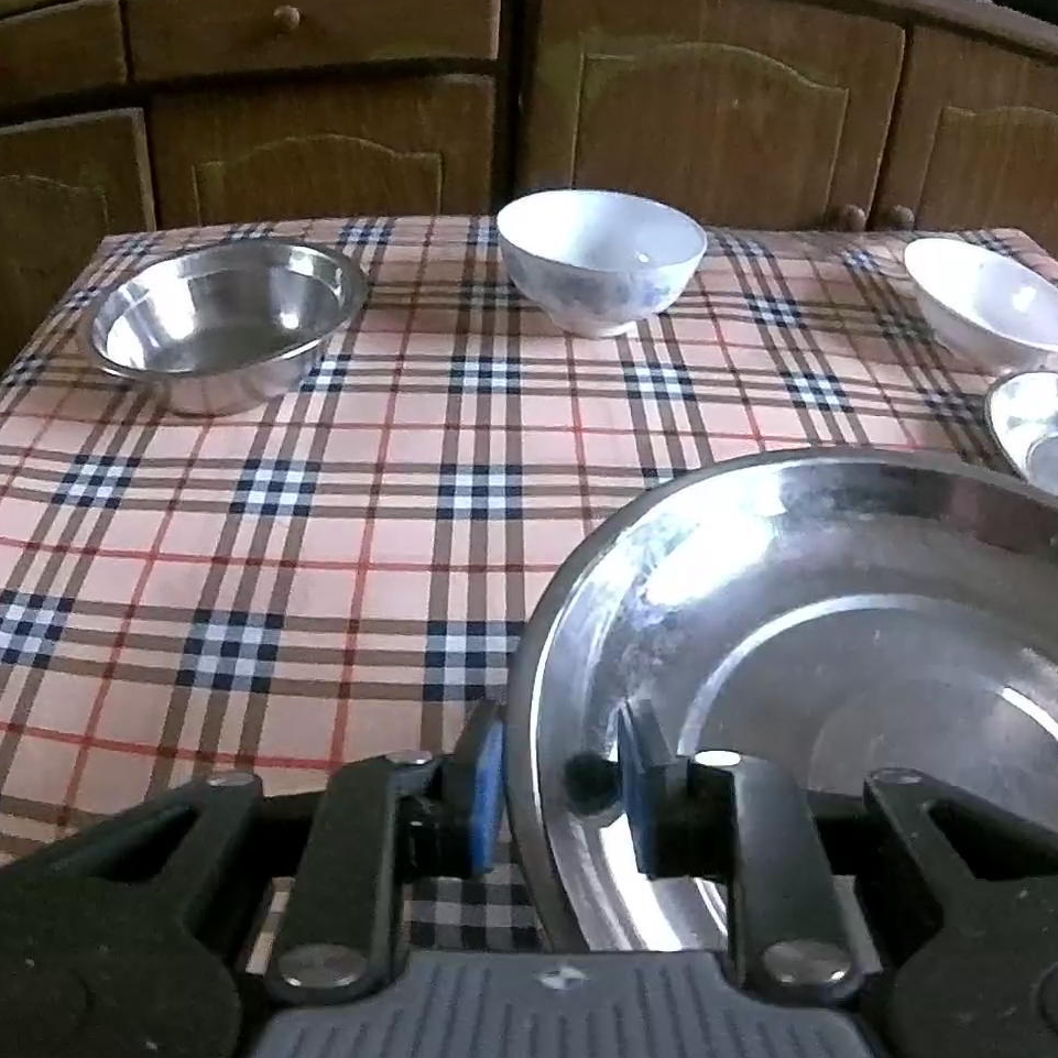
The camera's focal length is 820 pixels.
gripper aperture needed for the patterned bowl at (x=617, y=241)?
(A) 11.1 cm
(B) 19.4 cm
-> (A) 11.1 cm
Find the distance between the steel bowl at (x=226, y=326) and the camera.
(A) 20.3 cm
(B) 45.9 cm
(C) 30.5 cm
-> (B) 45.9 cm
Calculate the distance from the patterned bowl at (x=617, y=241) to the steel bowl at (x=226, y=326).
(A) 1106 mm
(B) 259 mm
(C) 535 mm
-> (B) 259 mm
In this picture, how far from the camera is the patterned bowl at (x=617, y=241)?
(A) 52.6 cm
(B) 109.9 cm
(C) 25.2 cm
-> (A) 52.6 cm
